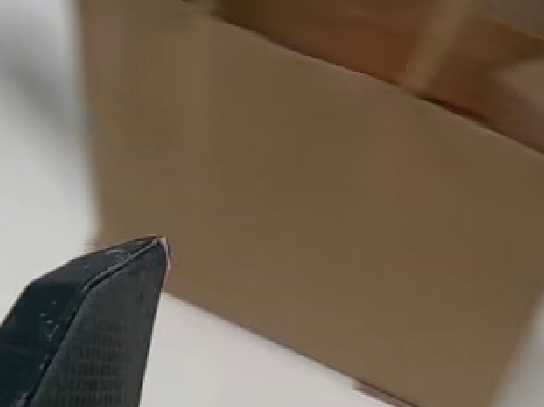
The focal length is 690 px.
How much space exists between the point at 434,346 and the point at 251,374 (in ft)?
0.268

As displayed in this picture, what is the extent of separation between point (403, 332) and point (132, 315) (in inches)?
7.25

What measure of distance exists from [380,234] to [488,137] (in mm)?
55

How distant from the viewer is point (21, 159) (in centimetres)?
36.3

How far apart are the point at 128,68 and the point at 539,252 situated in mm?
150

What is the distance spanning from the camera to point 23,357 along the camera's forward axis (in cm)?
6.8

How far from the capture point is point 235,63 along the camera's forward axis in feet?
0.721

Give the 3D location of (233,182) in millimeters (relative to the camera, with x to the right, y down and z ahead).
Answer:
(-13, -8, 251)

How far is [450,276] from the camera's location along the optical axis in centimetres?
23.0

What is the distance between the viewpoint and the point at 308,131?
8.73 inches

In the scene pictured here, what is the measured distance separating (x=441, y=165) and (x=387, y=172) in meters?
0.018

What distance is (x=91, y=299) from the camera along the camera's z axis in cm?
7.7

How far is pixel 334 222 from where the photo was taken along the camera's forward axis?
0.240 metres

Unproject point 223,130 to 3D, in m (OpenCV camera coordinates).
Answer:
(-0.016, -0.025, 0.238)

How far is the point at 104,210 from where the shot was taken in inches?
11.63

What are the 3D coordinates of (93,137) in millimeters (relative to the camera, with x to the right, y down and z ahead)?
(-68, -26, 271)

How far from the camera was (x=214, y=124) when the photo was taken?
0.782 feet
